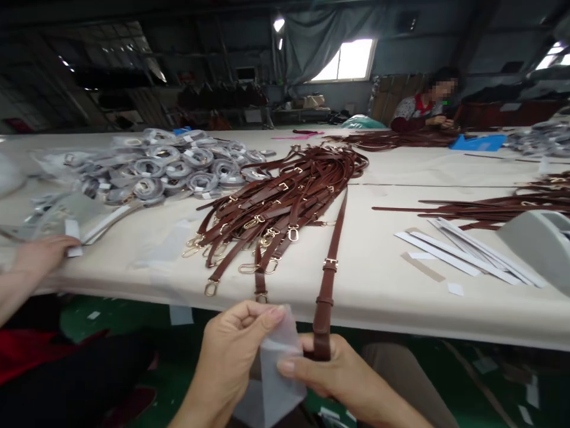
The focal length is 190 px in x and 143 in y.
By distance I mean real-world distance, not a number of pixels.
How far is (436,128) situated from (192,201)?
5.927 ft

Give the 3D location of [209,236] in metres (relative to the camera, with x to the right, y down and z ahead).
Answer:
(-0.194, 0.077, 0.501)

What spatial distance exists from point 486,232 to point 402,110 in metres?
1.50

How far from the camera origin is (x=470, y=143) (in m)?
1.00

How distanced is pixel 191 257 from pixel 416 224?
585 mm

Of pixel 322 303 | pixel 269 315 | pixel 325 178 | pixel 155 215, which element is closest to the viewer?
pixel 269 315

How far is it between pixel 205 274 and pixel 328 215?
374mm

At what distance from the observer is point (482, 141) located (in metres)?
0.98

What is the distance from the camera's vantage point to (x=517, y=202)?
0.57m

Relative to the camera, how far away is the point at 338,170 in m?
0.73

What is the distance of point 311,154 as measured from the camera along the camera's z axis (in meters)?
1.00

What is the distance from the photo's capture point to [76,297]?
1122mm

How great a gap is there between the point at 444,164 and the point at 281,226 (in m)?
0.91

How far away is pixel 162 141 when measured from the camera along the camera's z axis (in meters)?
0.68

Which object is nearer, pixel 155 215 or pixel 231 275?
pixel 231 275

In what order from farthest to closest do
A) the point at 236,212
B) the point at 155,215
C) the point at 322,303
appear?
the point at 155,215 > the point at 236,212 > the point at 322,303

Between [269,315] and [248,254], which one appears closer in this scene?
[269,315]

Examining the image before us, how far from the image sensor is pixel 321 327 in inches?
9.34

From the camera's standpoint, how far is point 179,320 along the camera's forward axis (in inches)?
18.93

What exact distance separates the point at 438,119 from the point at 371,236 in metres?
1.55

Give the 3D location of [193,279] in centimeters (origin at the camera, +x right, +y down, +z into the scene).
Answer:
(-18.9, 17.9, 40.5)

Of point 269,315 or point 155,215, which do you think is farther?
point 155,215

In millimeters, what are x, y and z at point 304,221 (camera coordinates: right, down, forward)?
(53, 25, 526)
